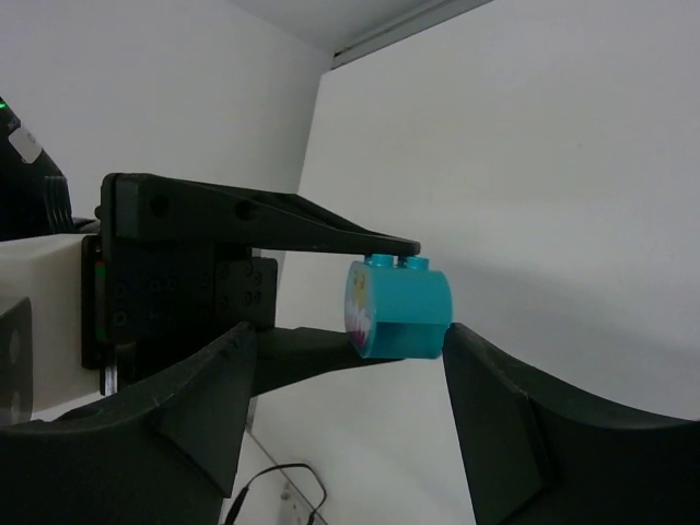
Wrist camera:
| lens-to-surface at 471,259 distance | 463 millimeters |
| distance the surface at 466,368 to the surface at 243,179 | 777 millimeters |
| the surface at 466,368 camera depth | 120 millimeters |
